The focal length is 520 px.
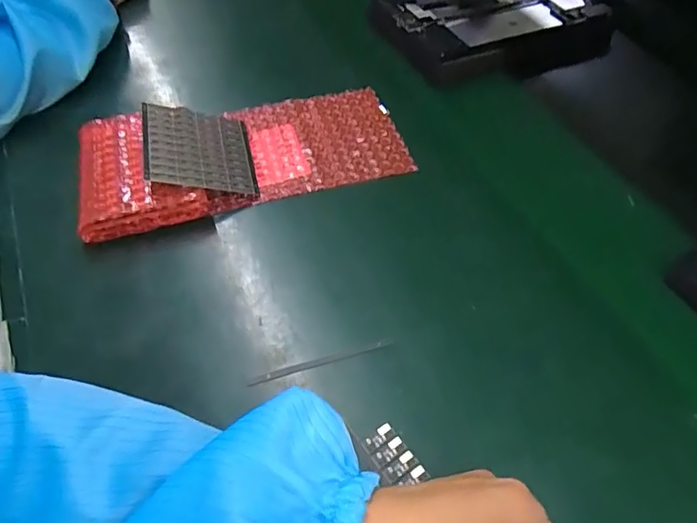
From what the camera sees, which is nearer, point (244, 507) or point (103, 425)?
point (244, 507)

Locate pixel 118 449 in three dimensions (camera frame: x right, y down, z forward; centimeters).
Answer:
(-10.3, 8.4, 23.3)

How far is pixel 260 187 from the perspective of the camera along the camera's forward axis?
0.432 metres

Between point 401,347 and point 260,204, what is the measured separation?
170 millimetres

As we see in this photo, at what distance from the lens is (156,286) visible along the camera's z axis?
379 millimetres

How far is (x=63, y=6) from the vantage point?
497 millimetres

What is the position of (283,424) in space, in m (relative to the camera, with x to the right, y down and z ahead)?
(-0.029, 0.072, 0.229)

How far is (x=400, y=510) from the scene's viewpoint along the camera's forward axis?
0.719ft

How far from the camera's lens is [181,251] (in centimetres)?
40.7

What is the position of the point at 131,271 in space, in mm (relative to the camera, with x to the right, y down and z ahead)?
(-164, 8, 393)

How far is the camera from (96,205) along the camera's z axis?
0.395m

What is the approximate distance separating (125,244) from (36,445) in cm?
21.2

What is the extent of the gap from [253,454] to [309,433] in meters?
0.030

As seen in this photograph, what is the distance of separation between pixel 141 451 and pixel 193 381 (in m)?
0.099

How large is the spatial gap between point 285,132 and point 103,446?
318mm

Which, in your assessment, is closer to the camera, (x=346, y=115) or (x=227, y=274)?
(x=227, y=274)

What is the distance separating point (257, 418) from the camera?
0.227 m

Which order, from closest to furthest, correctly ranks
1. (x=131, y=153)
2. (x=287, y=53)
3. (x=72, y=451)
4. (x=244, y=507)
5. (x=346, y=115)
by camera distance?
(x=244, y=507) < (x=72, y=451) < (x=131, y=153) < (x=346, y=115) < (x=287, y=53)

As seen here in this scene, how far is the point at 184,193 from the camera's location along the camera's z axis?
0.395m

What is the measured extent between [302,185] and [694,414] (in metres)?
0.318

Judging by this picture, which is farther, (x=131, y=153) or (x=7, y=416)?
(x=131, y=153)

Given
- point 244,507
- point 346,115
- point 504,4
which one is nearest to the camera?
point 244,507

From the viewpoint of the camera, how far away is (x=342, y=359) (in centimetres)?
34.0
